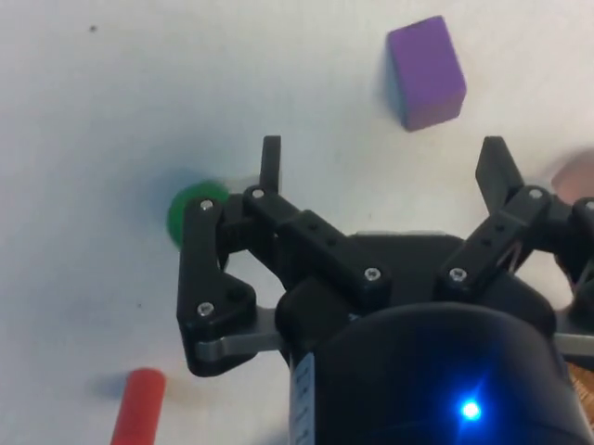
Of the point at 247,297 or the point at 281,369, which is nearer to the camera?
the point at 247,297

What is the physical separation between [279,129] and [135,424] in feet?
0.742

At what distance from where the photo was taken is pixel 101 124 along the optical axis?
0.309 m

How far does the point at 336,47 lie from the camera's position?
0.949 feet

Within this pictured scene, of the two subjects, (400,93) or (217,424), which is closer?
(400,93)

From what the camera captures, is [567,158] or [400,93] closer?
[400,93]

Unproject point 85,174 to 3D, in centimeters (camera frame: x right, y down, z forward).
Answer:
(-12.3, -3.3, 32.7)

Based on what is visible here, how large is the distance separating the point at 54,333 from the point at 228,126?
206 mm

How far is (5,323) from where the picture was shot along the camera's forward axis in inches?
15.50

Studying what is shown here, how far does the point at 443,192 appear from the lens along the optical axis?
34.7 cm

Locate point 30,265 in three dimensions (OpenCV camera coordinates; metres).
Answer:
(-0.172, 0.021, 0.365)

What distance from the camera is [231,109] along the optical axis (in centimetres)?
30.7

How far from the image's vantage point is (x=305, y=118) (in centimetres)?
31.2

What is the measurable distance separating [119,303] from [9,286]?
0.070 meters

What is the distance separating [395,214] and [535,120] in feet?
0.312

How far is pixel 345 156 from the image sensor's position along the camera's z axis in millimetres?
328

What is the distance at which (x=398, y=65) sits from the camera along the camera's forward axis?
280 millimetres
